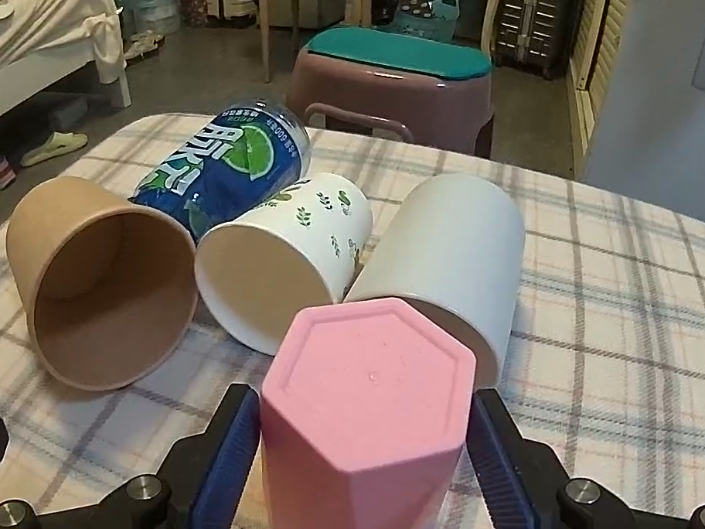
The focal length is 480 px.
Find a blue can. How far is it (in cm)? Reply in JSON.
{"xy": [250, 153], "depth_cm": 25.3}
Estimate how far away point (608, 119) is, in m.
1.017
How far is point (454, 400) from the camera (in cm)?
10.6
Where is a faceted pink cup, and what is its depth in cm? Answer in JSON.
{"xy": [366, 390], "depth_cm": 10.6}
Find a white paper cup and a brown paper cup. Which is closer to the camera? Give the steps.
White paper cup: pixel (284, 258), depth ≈ 19.1 cm
Brown paper cup: pixel (100, 265), depth ≈ 25.0 cm
Depths: 19.1 < 25.0
Answer: white paper cup
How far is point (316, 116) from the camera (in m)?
0.739
